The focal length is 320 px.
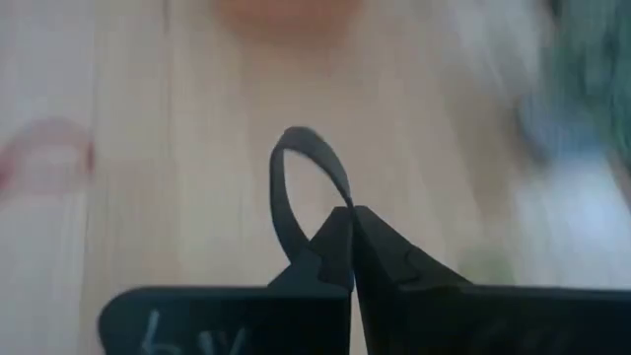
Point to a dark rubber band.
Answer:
(297,177)

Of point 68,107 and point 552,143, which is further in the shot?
point 552,143

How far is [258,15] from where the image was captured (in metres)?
0.260

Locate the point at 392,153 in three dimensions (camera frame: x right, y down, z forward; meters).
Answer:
(0.062, -0.020, 0.260)

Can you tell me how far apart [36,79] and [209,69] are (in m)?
0.099

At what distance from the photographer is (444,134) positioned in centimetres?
28.9

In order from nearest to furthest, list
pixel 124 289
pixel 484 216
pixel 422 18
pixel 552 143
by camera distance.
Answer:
pixel 124 289, pixel 484 216, pixel 552 143, pixel 422 18

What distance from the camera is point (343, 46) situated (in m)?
0.281

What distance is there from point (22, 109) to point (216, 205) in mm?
118

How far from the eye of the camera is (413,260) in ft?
0.232

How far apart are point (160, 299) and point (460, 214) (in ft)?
0.876

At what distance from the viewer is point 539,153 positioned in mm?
324

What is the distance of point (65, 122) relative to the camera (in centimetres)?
18.4

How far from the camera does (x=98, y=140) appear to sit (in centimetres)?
18.7

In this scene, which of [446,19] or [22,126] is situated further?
[446,19]

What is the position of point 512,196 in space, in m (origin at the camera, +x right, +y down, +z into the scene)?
(0.178, 0.017, 0.292)

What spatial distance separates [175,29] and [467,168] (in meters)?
0.260

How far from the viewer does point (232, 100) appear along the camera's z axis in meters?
0.226
